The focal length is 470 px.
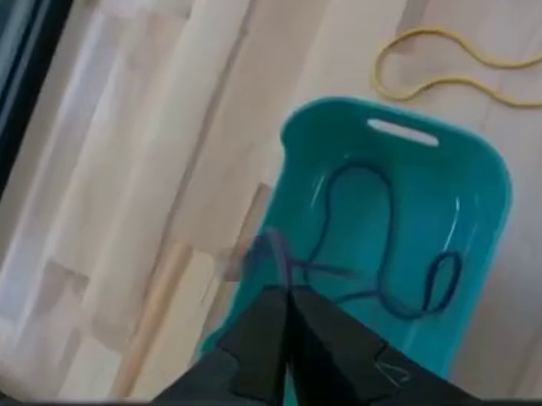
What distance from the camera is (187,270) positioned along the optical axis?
29.1cm

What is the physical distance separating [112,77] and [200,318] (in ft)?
0.58

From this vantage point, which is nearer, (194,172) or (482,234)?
(482,234)

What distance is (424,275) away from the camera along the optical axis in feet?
0.82

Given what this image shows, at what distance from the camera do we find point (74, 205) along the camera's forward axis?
319 mm

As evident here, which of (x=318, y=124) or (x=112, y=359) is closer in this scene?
(x=318, y=124)

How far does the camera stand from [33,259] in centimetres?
32.3

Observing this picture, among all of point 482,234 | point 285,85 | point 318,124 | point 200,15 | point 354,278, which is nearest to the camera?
point 482,234

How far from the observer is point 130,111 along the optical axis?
31.6cm

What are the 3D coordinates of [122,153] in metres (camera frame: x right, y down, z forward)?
(-0.101, -0.033, 0.314)

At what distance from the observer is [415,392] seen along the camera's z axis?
0.197ft

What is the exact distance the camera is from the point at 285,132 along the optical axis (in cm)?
22.6

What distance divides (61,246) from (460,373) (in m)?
0.26

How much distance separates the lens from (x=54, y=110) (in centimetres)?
33.3

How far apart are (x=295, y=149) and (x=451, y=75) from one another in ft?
0.33

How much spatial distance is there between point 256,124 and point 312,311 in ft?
0.70

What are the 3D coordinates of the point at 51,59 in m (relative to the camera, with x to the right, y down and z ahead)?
(-0.162, -0.105, 0.338)
